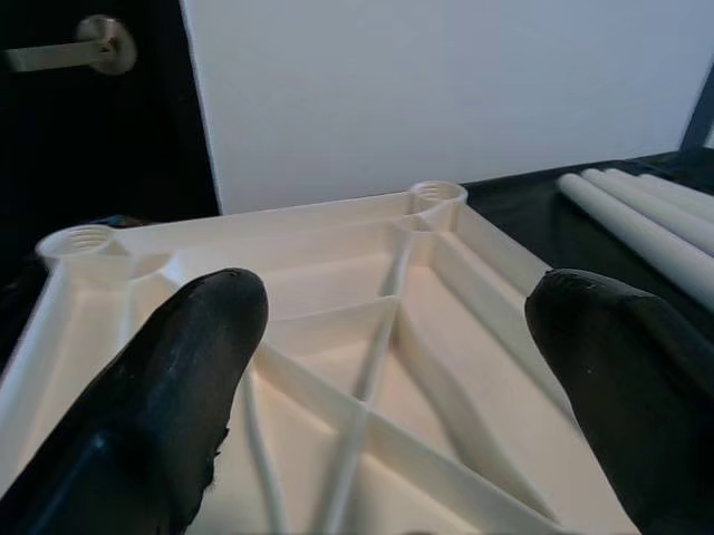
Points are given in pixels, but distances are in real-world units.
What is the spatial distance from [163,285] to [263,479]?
0.183 meters

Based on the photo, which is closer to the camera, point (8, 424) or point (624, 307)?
point (624, 307)

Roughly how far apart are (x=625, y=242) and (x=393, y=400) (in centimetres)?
30.9

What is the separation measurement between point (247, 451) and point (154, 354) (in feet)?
0.582

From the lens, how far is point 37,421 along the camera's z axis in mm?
219

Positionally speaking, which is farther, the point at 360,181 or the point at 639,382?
the point at 360,181

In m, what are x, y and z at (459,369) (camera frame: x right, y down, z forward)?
(0.058, 0.062, 0.276)

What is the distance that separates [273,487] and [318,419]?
43 mm

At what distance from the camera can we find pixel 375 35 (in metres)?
0.535

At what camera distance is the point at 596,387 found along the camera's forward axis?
7.8 cm

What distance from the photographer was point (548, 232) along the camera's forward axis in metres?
0.460

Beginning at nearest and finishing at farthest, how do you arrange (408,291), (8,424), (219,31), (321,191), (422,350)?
(8,424), (422,350), (408,291), (219,31), (321,191)

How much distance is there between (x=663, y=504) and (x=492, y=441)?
0.170m

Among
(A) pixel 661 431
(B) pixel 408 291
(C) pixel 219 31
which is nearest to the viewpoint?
(A) pixel 661 431

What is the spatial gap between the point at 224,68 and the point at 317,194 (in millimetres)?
185

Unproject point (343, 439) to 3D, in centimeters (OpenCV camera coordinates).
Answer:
(-1.0, 8.6, 22.5)

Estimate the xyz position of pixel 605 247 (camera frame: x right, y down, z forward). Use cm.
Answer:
(22.9, -1.8, 42.8)

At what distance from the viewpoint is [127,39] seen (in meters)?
0.524

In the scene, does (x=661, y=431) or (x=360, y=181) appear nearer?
(x=661, y=431)

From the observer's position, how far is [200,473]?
7.1 centimetres

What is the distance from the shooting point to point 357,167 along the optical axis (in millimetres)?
601

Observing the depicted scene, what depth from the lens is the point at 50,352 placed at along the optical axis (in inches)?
10.38

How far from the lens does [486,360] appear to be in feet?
0.931
